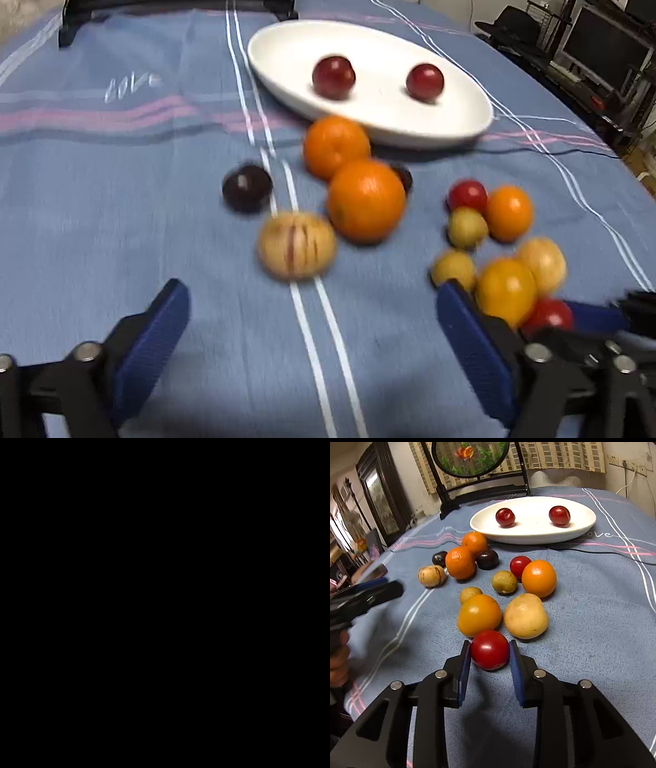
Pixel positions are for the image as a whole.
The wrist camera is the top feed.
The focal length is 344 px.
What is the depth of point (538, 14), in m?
1.15
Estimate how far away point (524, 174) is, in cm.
28.1
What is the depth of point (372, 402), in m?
0.13
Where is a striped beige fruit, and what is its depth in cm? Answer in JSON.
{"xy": [295, 245], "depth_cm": 15.5}
